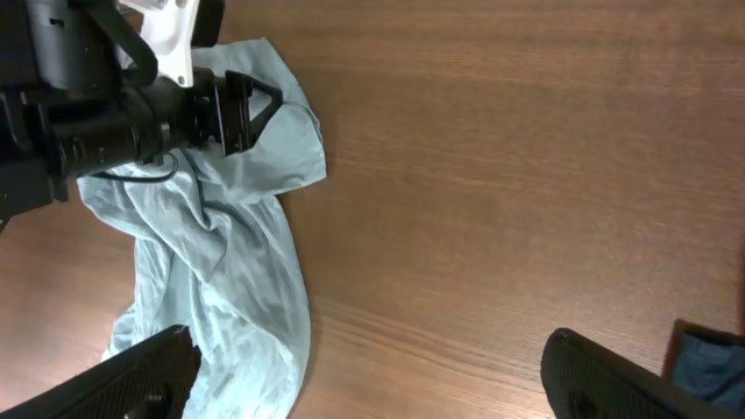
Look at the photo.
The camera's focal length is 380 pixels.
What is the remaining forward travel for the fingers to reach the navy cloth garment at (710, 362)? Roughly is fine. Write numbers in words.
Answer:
Fifteen centimetres.
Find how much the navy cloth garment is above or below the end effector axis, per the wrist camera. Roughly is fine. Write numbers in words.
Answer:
Down sixteen centimetres.
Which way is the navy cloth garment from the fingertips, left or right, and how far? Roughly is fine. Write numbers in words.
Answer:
Right twenty-seven centimetres.
